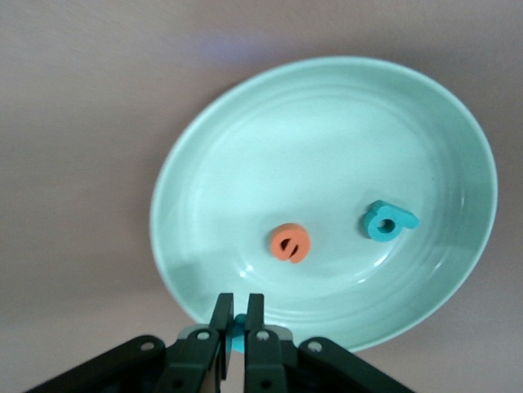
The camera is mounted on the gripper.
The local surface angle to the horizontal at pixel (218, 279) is 17°.
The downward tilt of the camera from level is 64°.
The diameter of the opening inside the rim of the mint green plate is 0.184 m.
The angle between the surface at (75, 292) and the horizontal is 0°.
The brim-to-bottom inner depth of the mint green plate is 0.023 m.
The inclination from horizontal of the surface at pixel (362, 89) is 29°.
